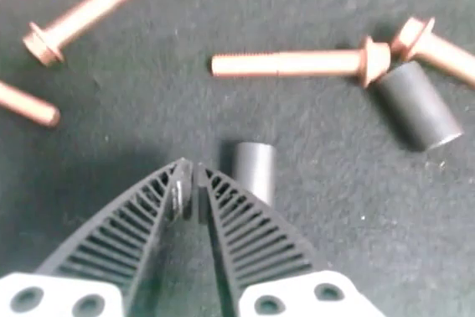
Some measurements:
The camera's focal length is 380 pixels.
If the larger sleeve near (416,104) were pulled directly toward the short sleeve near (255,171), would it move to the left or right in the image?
left
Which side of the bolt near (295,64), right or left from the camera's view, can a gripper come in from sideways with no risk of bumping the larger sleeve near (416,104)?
left
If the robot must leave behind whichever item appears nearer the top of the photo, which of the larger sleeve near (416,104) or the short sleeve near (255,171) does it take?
the short sleeve
